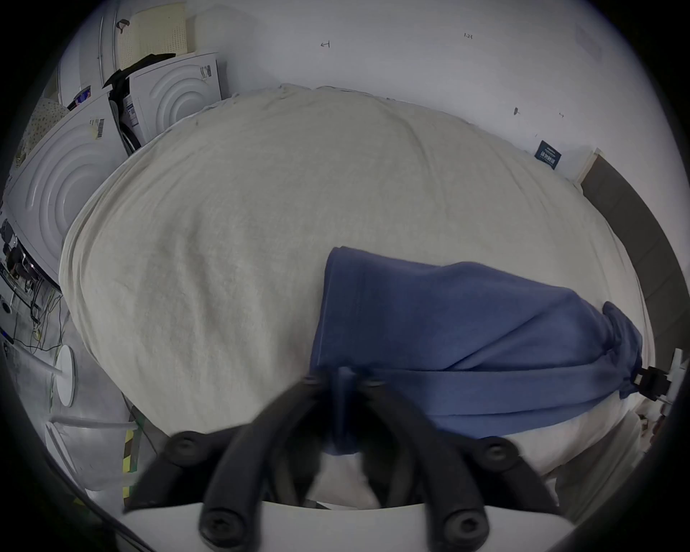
depth from camera for point [172, 240]
Use mm. A rough figure will do. Write numbers in words.
One hundred sixty-two millimetres.

In this photo, does point [401, 257] lie less than 80 millimetres from the point the shot was taken from?
No.

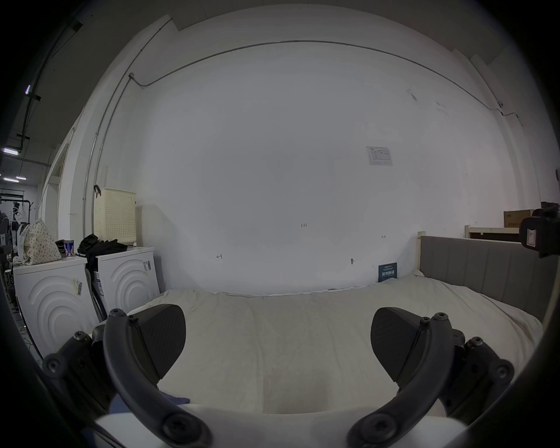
depth from camera for point [314, 262]
Use mm. A rough figure will do. Write numbers in words.
One thousand one hundred thirty-seven millimetres.

In this photo, does point [302, 210] lie less than 2400 millimetres from the point the shot was taken from?
Yes.

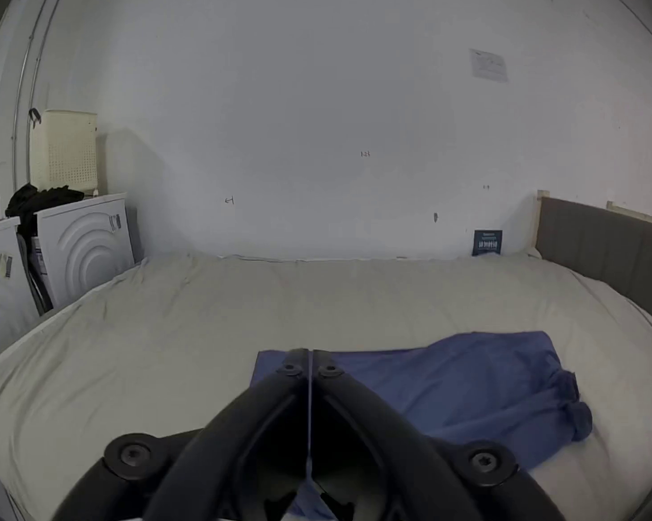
depth from camera for point [504, 179]
Use mm. A rough figure will do. Write numbers in words.
One thousand thirty-six millimetres.

In this photo, does point [381, 134] lie less than 2000 millimetres from the point the shot was taken from?
Yes.

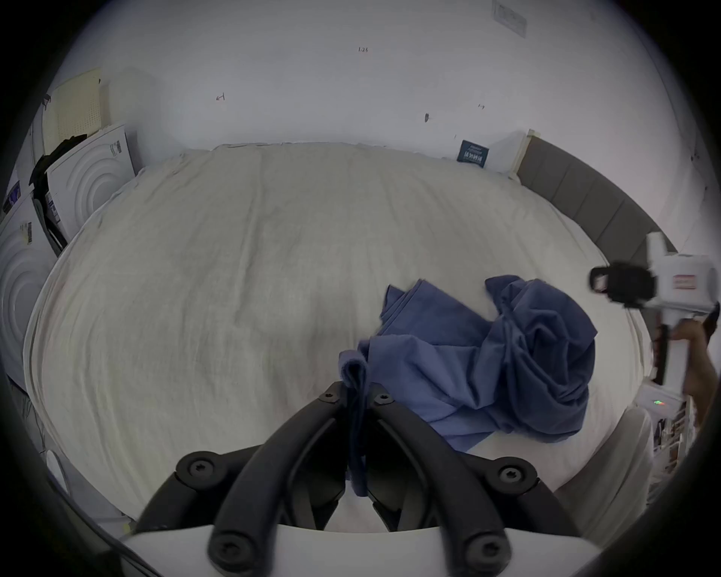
depth from camera for point [350, 200]
Use mm. A rough figure will do. Write numbers in words.
Three hundred eighty-seven millimetres.

In this photo, does point [253, 432] lie less than 350 millimetres from the point the shot was taken from?
Yes.

